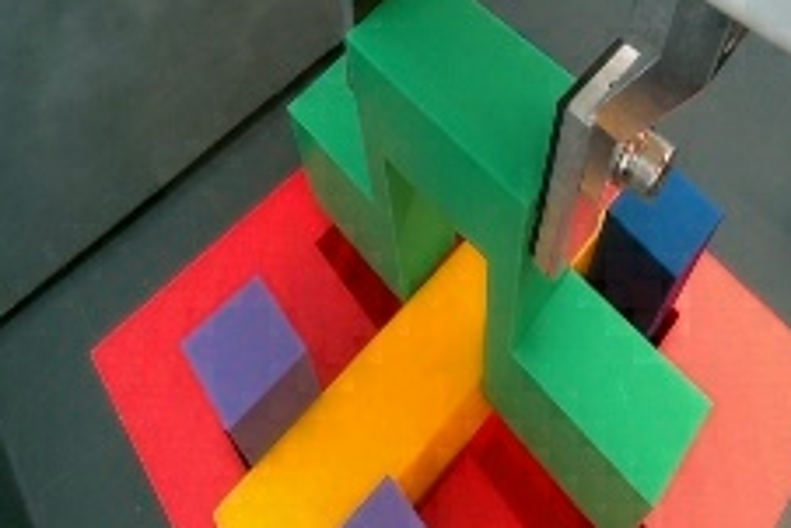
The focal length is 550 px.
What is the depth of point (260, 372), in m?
0.172
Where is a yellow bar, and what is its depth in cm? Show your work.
Location: (411, 400)
Endpoints: (320, 397), (429, 484)
Size in pixels = √((429 − 320)² + (484 − 397)²) = 139 px
True size ≈ 4.8 cm
Depth = focal length × true size / size in pixels = 550 × 4.8 / 139 = 19.0 cm
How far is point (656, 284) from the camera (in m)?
0.194
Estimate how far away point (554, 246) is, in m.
0.130
